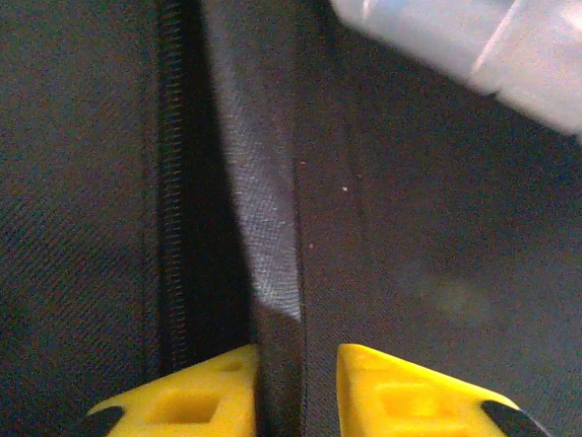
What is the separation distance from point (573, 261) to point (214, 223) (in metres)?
0.152

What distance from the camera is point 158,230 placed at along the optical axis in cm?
10.6

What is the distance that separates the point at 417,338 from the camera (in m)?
0.143

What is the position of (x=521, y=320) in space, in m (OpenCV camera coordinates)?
(0.094, 0.041, 0.155)

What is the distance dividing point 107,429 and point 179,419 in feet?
0.052

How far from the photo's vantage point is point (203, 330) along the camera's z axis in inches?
4.14

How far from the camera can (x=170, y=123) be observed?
10.9cm

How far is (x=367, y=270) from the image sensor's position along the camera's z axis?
141 millimetres

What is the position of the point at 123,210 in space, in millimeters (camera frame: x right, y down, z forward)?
(-46, -2, 107)

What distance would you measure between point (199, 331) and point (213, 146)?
0.167ft

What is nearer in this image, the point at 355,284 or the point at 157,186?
the point at 157,186

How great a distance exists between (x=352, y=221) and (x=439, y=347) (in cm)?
5.9

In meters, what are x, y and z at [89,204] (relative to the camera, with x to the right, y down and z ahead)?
(-0.055, -0.004, 0.105)

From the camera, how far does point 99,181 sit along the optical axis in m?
0.106

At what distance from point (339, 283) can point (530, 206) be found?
93 millimetres

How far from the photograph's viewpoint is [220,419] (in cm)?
6.1

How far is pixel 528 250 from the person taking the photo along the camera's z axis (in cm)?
15.9

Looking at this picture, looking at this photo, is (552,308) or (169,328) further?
(552,308)

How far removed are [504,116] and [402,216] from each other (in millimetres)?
64

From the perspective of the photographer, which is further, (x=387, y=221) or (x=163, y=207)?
(x=387, y=221)

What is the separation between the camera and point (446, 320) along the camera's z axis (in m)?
0.148
